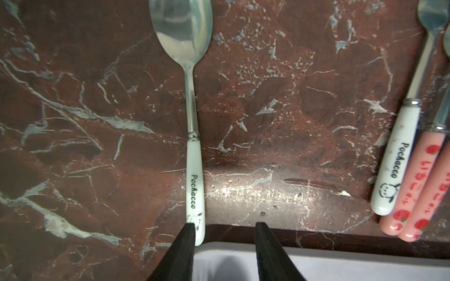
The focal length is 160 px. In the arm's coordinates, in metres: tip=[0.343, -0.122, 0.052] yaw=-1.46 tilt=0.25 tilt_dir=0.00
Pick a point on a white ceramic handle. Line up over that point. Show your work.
White ceramic handle: at (392, 167)
Going straight down, the gripper lands at: (223, 193)
Offset right in the picture ≈ 0.126 m
Offset up in the picture ≈ 0.025 m
Picture right, in the arm's axes = (cos(yaw), sin(yaw)) = (cos(-1.46), sin(-1.46)) = (0.111, -0.994)
Picture up, in the arm's axes = (-sin(yaw), cos(yaw)) = (0.994, 0.111)
Move = offset right × picture right + offset up × picture up = 0.126 × (0.111, -0.994) + 0.025 × (0.994, 0.111) = (0.039, -0.122) m
Goal = tip + move = (0.343, -0.122) + (0.039, -0.122) = (0.382, -0.244) m
Length of the move = √(0.039² + (-0.122)²) = 0.128 m
Lined up before the move (within 0.02 m)? 0.128 ≥ 0.02, so no
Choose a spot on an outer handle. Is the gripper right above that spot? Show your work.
Outer handle: at (402, 212)
Going straight down, the gripper lands at: (223, 193)
Offset right in the picture ≈ 0.140 m
Offset up in the picture ≈ -0.010 m
Picture right, in the arm's axes = (cos(yaw), sin(yaw)) = (cos(-1.46), sin(-1.46)) = (0.111, -0.994)
Picture up, in the arm's axes = (-sin(yaw), cos(yaw)) = (0.994, 0.111)
Move = offset right × picture right + offset up × picture up = 0.140 × (0.111, -0.994) + (-0.010) × (0.994, 0.111) = (0.006, -0.140) m
Goal = tip + move = (0.343, -0.122) + (0.006, -0.140) = (0.349, -0.262) m
Length of the move = √(0.006² + (-0.140)²) = 0.140 m
Lined up (within 0.02 m)? 0.140 ≥ 0.02, so no
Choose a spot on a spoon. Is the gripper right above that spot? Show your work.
Spoon: at (181, 19)
Going straight down, the gripper lands at: (223, 193)
Offset right in the picture ≈ -0.024 m
Offset up in the picture ≈ 0.115 m
Picture right, in the arm's axes = (cos(yaw), sin(yaw)) = (cos(-1.46), sin(-1.46)) = (0.111, -0.994)
Picture up, in the arm's axes = (-sin(yaw), cos(yaw)) = (0.994, 0.111)
Move = offset right × picture right + offset up × picture up = -0.024 × (0.111, -0.994) + 0.115 × (0.994, 0.111) = (0.112, 0.037) m
Goal = tip + move = (0.343, -0.122) + (0.112, 0.037) = (0.455, -0.085) m
Length of the move = √(0.112² + 0.037²) = 0.118 m
Lined up (within 0.02 m)? 0.118 ≥ 0.02, so no
